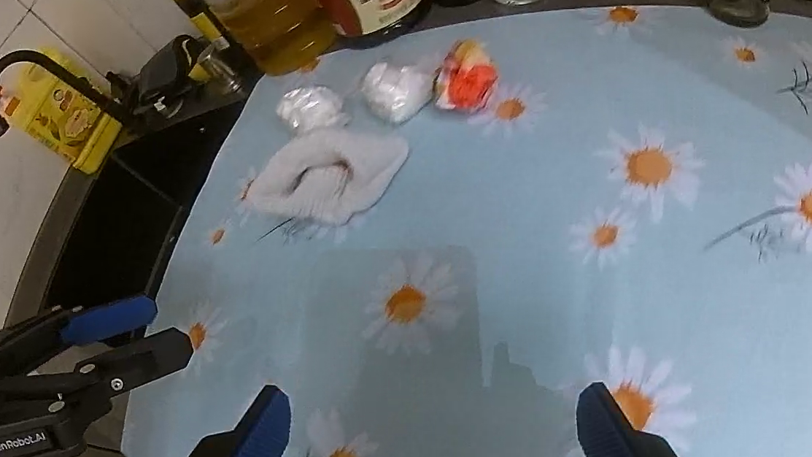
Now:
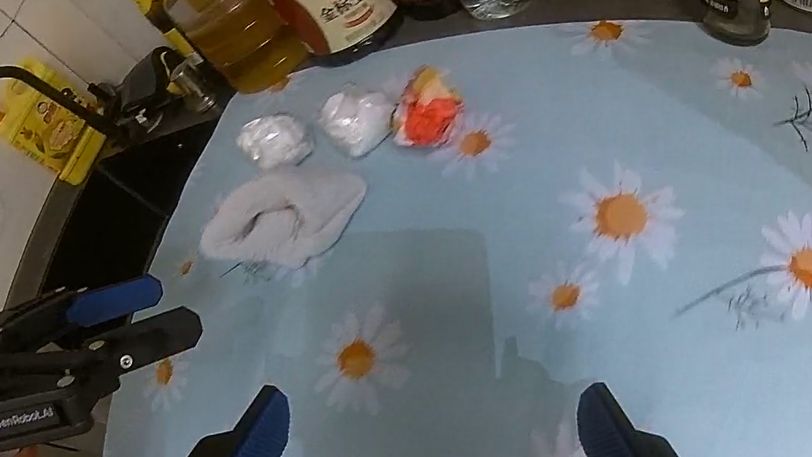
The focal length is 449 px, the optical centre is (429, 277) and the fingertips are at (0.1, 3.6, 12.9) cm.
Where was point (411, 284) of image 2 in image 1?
[458, 232]
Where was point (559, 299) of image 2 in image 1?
[599, 238]
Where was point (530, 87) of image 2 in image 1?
[557, 61]
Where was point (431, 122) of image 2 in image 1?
[472, 87]
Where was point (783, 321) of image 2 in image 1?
[799, 253]
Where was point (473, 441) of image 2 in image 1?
[527, 372]
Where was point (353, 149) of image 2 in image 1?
[394, 115]
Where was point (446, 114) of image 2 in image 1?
[487, 80]
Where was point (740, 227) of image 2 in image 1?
[754, 175]
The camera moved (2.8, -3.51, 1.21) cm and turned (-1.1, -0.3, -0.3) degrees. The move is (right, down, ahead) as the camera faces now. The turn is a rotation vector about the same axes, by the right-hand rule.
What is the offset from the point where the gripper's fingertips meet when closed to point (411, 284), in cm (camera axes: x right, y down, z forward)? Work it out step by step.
In image 1: (458, 232)
Lens distortion: small
Without the rotation = (458, 232) rotated by (1.1, 0.3, 0.3) degrees = (461, 223)
Parallax in y = 223 - 284 = -61 px
Pixels from centre = 223 - 277 = -54 px
Depth = (focal length · move down - pixels from centre · move ahead) / parallax = (449 · (-3.51) - (-54) · 1.21) / (-61) = (-1575.99 - (-65.34)) / (-61) = -1510.65 / (-61) = 24.8 cm
Right of the camera = (x - centre x) · depth / focal length = (411 - 429) · 24.8 / 449 = -1.0 cm
Down from the camera = (y - centre y) · depth / focal length = (284 - 277) · 24.8 / 449 = 0.4 cm
From the fingertips = (right, down, depth) - fingertips = (-1.0, 0.4, 24.8) - (0.1, 3.6, 12.9) = (-1.1, -3.2, 11.9) cm
Would closing now pinch that exact spot? no
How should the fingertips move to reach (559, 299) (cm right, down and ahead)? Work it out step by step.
In image 1: (599, 238)
Lens distortion: small
Without the rotation = (599, 238) rotated by (1.1, 0.3, 0.3) degrees = (602, 230)
Parallax in y = 230 - 299 = -69 px
Pixels from centre = 230 - 277 = -47 px
Depth = (focal length · move down - pixels from centre · move ahead) / parallax = (449 · (-3.51) - (-47) · 1.21) / (-69) = (-1575.99 - (-56.87)) / (-69) = -1519.12 / (-69) = 22.0 cm
Right of the camera ≈ 6.6 cm
Down from the camera ≈ 1.1 cm
From the fingertips = (right, down, depth) - fingertips = (6.6, 1.1, 22.0) - (0.1, 3.6, 12.9) = (6.5, -2.5, 9.1) cm
Would closing now pinch that exact spot? no
